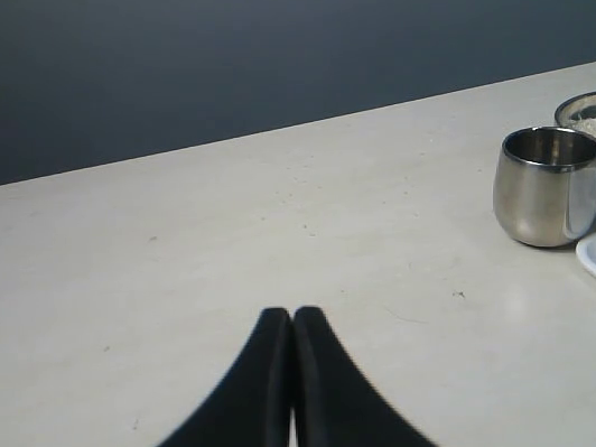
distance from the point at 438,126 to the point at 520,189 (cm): 26.6
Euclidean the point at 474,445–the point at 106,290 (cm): 30.9
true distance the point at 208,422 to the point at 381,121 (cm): 66.8
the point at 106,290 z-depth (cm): 46.9
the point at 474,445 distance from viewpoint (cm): 31.3
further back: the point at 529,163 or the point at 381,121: point at 381,121
